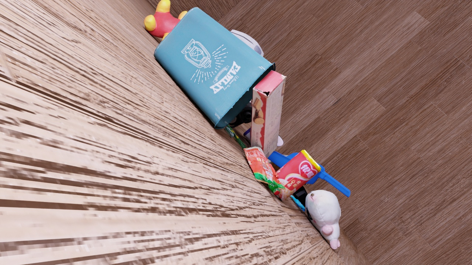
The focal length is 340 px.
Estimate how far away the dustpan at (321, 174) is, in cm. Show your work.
Edges: (272, 152), (350, 194)
Actual span ≈ 27.8 cm
Span in the image = √((350 − 272)² + (194 − 152)²) = 89 px
Distance = focal length × actual span ÷ span in the image = 340 × 27.8 ÷ 89 = 106.2 cm
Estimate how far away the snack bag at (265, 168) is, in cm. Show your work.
Edges: (248, 147), (275, 192)
Actual span ≈ 12.1 cm
Span in the image = √((275 − 248)² + (192 − 147)²) = 52 px
Distance = focal length × actual span ÷ span in the image = 340 × 12.1 ÷ 52 = 79.1 cm
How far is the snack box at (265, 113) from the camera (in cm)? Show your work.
Edges: (276, 71), (265, 155)
Actual span ≈ 20.6 cm
Span in the image = √((276 − 265)² + (155 − 71)²) = 85 px
Distance = focal length × actual span ÷ span in the image = 340 × 20.6 ÷ 85 = 82.4 cm
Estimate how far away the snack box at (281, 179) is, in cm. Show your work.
Edges: (270, 162), (284, 200)
Actual span ≈ 13.7 cm
Span in the image = √((284 − 270)² + (200 − 162)²) = 40 px
Distance = focal length × actual span ÷ span in the image = 340 × 13.7 ÷ 40 = 116.5 cm
